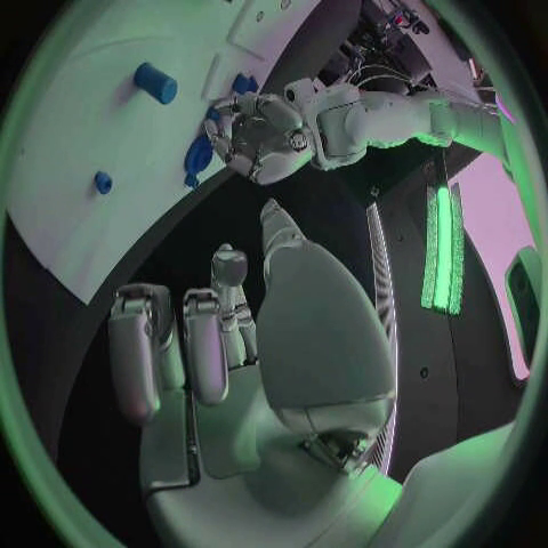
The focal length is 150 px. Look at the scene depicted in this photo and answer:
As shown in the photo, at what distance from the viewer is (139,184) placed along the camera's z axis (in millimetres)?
137

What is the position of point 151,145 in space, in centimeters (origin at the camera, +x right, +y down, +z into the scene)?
(-13.4, -11.4, 11.8)

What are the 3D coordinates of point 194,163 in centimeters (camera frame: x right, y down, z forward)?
(-12.5, -14.4, 21.1)

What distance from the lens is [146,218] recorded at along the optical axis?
0.188 meters

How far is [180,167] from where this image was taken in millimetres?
198

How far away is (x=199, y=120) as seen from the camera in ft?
0.531

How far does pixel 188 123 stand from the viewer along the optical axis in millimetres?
150

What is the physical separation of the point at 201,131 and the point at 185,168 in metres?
0.055

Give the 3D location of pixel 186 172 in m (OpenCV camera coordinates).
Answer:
(-0.147, -0.139, 0.223)

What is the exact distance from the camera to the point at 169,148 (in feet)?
0.492

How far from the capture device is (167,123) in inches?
4.67

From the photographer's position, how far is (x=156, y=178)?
163mm

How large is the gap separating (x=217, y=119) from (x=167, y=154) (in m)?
0.085

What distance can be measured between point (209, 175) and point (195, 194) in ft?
0.167

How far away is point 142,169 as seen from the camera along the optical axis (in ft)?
0.418
